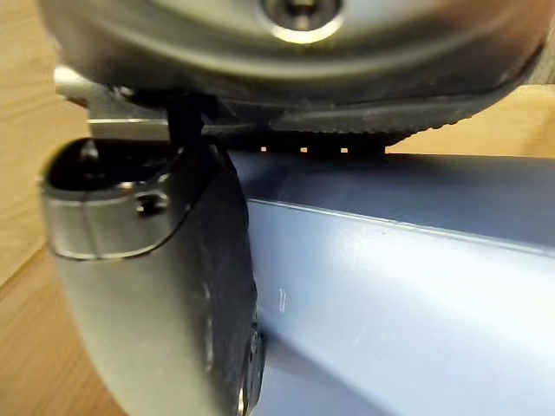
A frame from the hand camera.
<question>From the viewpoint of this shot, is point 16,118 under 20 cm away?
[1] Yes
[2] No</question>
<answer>2</answer>
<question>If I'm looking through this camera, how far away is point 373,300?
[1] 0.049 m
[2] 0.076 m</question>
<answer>2</answer>
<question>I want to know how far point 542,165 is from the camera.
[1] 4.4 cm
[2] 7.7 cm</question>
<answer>2</answer>
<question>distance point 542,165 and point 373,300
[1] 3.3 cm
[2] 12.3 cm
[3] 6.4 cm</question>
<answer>3</answer>
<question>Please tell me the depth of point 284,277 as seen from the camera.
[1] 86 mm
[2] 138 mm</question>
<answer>1</answer>
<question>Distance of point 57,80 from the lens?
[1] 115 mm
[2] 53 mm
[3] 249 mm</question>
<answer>2</answer>
